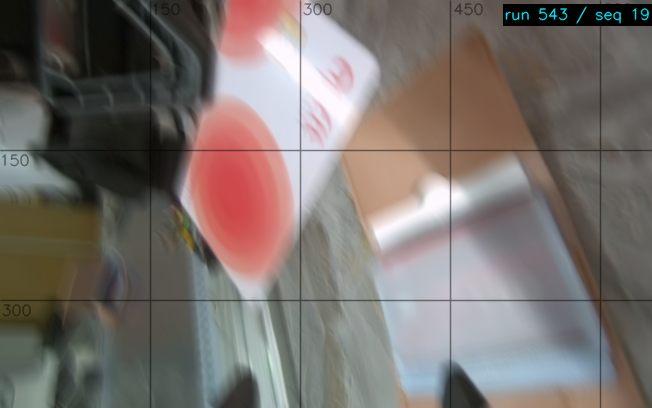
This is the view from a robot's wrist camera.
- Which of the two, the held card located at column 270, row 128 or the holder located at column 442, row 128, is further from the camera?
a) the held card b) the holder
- b)
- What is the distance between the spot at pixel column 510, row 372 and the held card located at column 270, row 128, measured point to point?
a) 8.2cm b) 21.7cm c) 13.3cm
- c)
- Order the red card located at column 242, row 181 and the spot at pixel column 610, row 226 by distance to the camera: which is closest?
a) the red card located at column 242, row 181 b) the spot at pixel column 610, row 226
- a)
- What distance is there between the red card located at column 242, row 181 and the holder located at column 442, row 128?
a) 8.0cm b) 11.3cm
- b)
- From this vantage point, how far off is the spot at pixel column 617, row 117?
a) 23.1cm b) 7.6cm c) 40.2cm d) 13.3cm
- d)
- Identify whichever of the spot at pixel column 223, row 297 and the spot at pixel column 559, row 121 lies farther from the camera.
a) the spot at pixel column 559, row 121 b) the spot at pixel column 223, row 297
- b)
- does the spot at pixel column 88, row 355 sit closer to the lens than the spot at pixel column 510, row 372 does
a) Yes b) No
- b)
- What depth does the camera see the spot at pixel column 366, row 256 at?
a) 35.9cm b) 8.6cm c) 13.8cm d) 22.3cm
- d)
